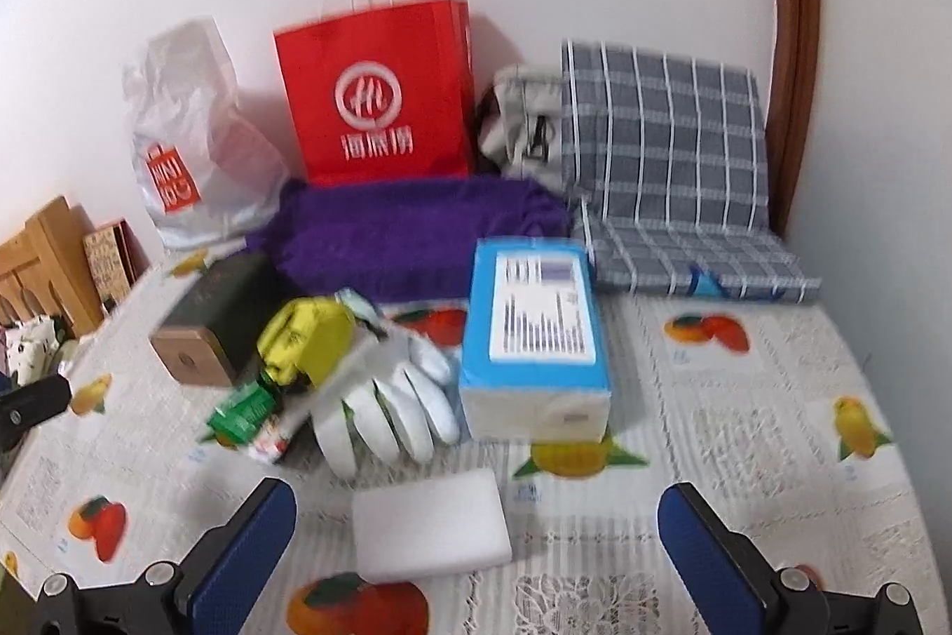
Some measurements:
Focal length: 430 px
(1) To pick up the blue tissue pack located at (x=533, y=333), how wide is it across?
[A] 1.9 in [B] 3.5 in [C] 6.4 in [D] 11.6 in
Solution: B
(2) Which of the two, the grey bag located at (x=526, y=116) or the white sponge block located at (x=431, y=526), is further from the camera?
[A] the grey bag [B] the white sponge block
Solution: A
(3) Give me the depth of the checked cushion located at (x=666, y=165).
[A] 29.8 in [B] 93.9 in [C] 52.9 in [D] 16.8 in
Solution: D
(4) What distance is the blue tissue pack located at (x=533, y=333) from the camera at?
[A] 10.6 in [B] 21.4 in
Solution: A
